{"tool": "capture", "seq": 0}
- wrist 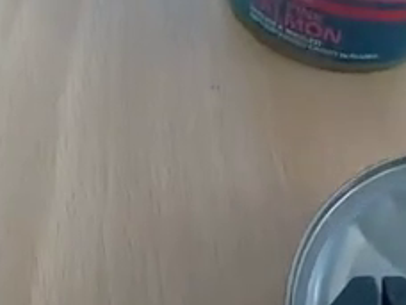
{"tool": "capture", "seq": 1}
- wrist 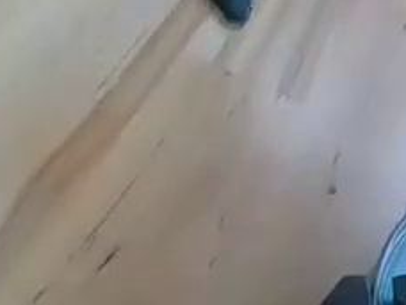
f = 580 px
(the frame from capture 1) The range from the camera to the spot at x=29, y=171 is 13.3 cm.
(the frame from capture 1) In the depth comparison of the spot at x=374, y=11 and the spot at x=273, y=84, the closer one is the spot at x=273, y=84.
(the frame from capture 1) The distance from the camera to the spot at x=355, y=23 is 18.2 cm.
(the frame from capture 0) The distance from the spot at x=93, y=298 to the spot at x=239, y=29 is 10.0 cm.
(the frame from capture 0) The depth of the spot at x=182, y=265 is 15.1 cm.
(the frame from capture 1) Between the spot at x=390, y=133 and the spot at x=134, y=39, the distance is 7.3 cm.
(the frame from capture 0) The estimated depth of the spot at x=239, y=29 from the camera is 19.8 cm.
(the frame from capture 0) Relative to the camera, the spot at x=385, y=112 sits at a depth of 18.0 cm.
